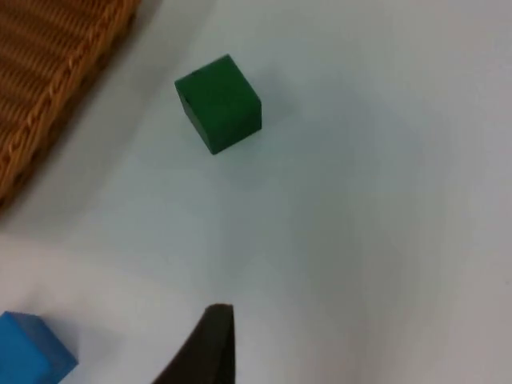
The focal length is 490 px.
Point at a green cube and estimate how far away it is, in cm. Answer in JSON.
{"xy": [218, 103], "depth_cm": 36.6}
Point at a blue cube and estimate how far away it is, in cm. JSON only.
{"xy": [32, 350], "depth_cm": 31.6}
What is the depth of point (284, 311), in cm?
36.7
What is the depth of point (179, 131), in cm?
41.2
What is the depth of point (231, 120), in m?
0.365
